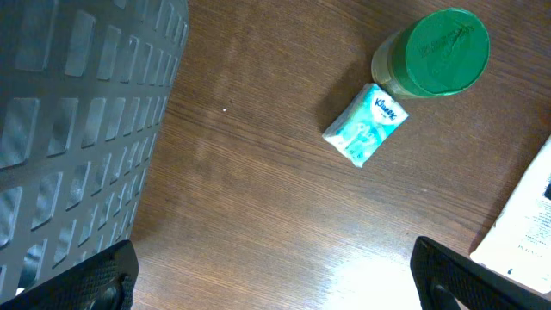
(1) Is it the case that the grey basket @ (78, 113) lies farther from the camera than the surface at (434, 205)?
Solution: No
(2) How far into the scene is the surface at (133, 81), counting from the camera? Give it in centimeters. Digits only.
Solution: 17.6
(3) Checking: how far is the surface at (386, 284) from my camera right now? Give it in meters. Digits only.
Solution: 0.345
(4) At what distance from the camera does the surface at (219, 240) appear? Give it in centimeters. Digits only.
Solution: 33.7
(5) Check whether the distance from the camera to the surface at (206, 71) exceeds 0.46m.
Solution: No
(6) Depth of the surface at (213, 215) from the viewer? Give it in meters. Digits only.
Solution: 0.332
